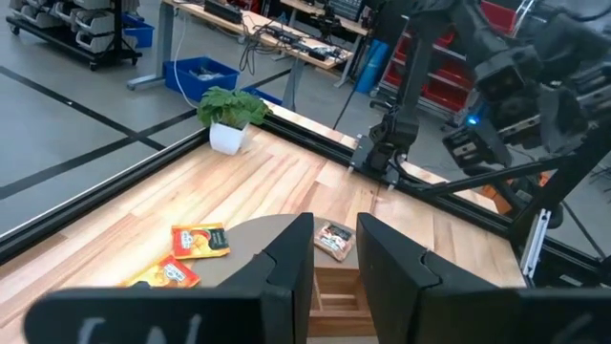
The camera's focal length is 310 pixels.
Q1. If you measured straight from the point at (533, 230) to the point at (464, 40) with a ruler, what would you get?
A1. Approx. 0.44 m

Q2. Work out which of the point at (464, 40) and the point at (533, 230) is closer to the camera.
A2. The point at (464, 40)

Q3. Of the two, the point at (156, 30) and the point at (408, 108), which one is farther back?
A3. The point at (156, 30)

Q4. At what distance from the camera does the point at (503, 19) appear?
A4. Approx. 3.53 m

